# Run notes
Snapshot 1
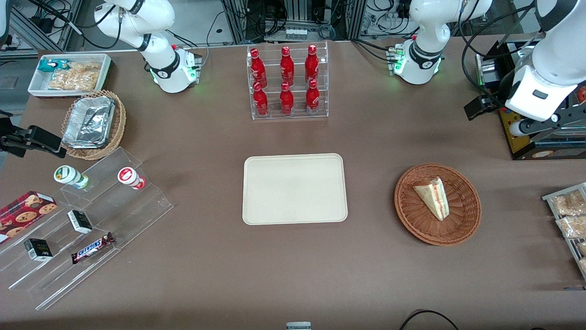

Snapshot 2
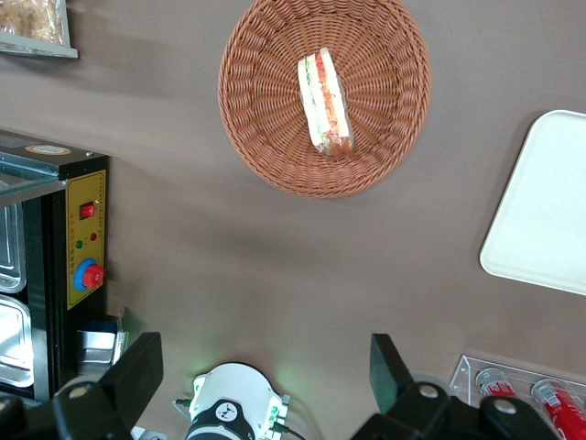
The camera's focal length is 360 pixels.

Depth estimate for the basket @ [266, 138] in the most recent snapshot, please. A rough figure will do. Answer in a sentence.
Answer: From where the picture was taken, the basket @ [266, 138] in the most recent snapshot is about 56 cm away.
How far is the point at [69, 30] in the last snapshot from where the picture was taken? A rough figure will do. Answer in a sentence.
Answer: The point at [69, 30] in the last snapshot lies at roughly 55 cm from the camera.
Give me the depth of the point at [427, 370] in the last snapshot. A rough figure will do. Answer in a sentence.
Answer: Seen from the camera, the point at [427, 370] in the last snapshot lies at a depth of 67 cm.
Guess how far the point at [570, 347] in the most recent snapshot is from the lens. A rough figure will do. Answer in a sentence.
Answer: Looking through the camera, the point at [570, 347] in the most recent snapshot is about 62 cm away.
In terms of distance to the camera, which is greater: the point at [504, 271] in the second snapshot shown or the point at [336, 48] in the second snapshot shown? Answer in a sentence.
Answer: Of the two, the point at [504, 271] in the second snapshot shown and the point at [336, 48] in the second snapshot shown, the farther is the point at [504, 271] in the second snapshot shown.
